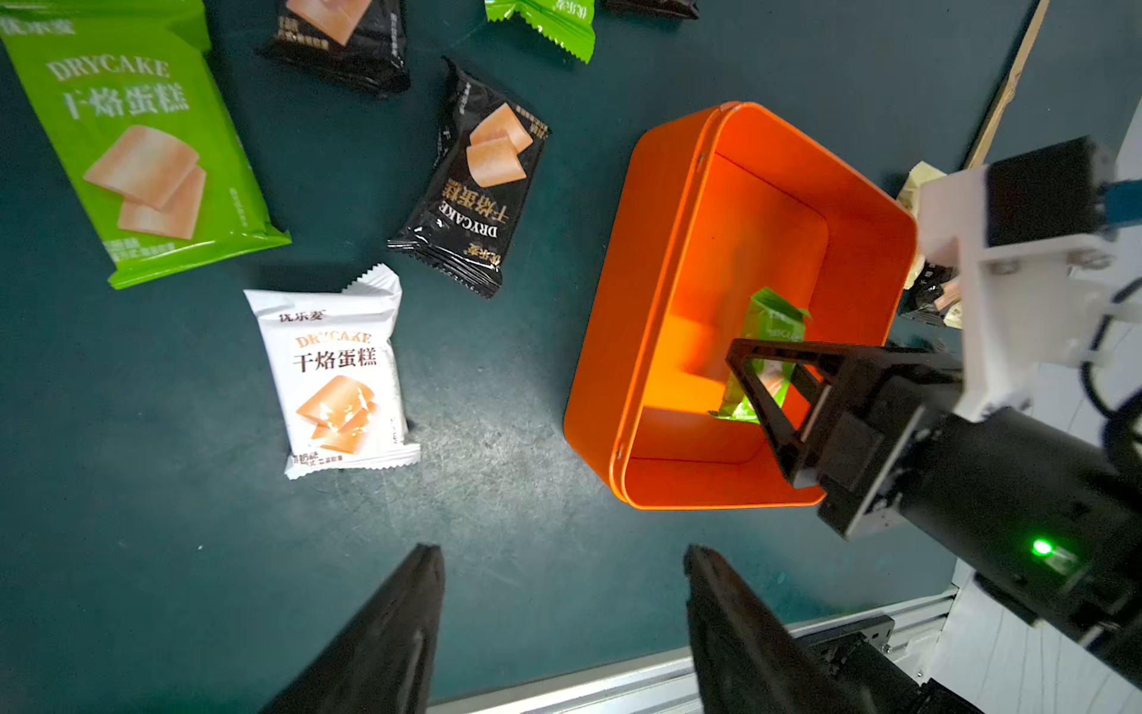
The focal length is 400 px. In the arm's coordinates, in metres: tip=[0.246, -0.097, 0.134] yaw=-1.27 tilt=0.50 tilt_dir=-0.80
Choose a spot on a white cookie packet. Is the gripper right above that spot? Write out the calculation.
White cookie packet: at (327, 333)
Where the gripper would land: (460, 398)
Error right in the picture ~ -0.053 m
Error up in the picture ~ 0.039 m
Picture right, in the arm's axes = (cos(yaw), sin(yaw)) = (cos(-1.27), sin(-1.27)) = (0.296, -0.955)
Picture up, in the arm's axes = (-sin(yaw), cos(yaw)) = (0.955, 0.296)
Move = error right * picture right + error up * picture up = -0.053 * (0.296, -0.955) + 0.039 * (0.955, 0.296) = (0.022, 0.062) m
New position = tip + move = (0.246, -0.097) + (0.022, 0.062) = (0.268, -0.035) m
Length of the move = sqrt(0.022**2 + 0.062**2) = 0.066 m
Lined up (within 0.02 m)? 0.066 >= 0.02, so no
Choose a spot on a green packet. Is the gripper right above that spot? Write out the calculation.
Green packet: at (109, 63)
Where the gripper would land: (460, 398)
Error right in the picture ~ -0.099 m
Error up in the picture ~ 0.121 m
Picture right, in the arm's axes = (cos(yaw), sin(yaw)) = (cos(-1.27), sin(-1.27)) = (0.296, -0.955)
Picture up, in the arm's axes = (-sin(yaw), cos(yaw)) = (0.955, 0.296)
Move = error right * picture right + error up * picture up = -0.099 * (0.296, -0.955) + 0.121 * (0.955, 0.296) = (0.086, 0.130) m
New position = tip + move = (0.246, -0.097) + (0.086, 0.130) = (0.332, 0.033) m
Length of the move = sqrt(0.086**2 + 0.130**2) = 0.156 m
Lined up (within 0.02 m)? 0.156 >= 0.02, so no
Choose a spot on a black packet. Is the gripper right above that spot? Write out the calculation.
Black packet: at (458, 229)
Where the gripper would land: (460, 398)
Error right in the picture ~ 0.001 m
Error up in the picture ~ 0.077 m
Picture right, in the arm's axes = (cos(yaw), sin(yaw)) = (cos(-1.27), sin(-1.27)) = (0.296, -0.955)
Picture up, in the arm's axes = (-sin(yaw), cos(yaw)) = (0.955, 0.296)
Move = error right * picture right + error up * picture up = 0.001 * (0.296, -0.955) + 0.077 * (0.955, 0.296) = (0.074, 0.022) m
New position = tip + move = (0.246, -0.097) + (0.074, 0.022) = (0.320, -0.075) m
Length of the move = sqrt(0.074**2 + 0.022**2) = 0.077 m
Lined up (within 0.02 m)? 0.077 >= 0.02, so no
